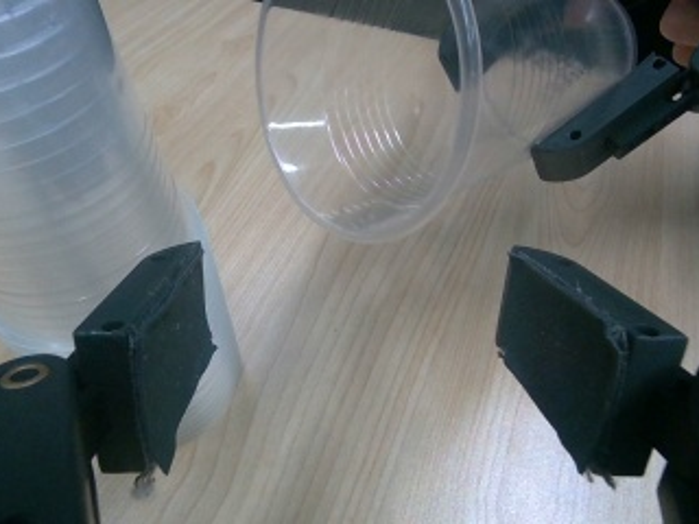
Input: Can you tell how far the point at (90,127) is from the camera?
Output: It's 97 millimetres away.
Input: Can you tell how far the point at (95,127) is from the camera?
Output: It's 97 millimetres away.
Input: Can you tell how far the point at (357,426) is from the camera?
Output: It's 205 millimetres away.
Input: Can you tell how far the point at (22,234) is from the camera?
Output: It's 100 millimetres away.
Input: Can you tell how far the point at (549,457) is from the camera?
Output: It's 203 millimetres away.
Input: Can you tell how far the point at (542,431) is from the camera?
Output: It's 209 millimetres away.
